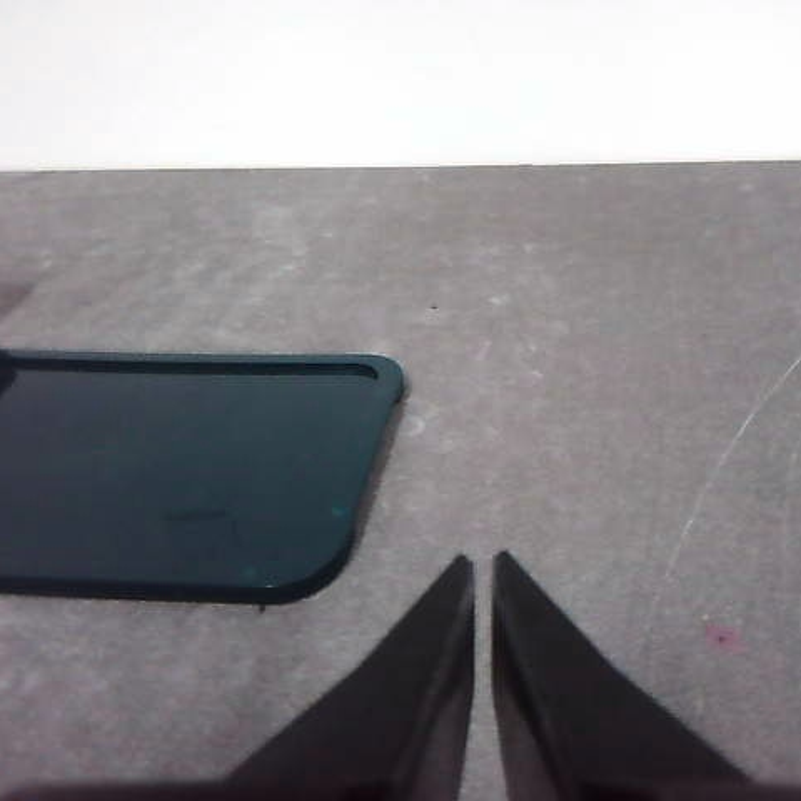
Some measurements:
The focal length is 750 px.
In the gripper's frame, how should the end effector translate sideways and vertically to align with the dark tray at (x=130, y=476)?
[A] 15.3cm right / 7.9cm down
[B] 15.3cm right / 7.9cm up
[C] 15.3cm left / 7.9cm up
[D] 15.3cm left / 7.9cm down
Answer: D
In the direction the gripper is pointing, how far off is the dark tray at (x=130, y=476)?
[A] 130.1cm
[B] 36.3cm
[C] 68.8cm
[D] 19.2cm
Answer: D
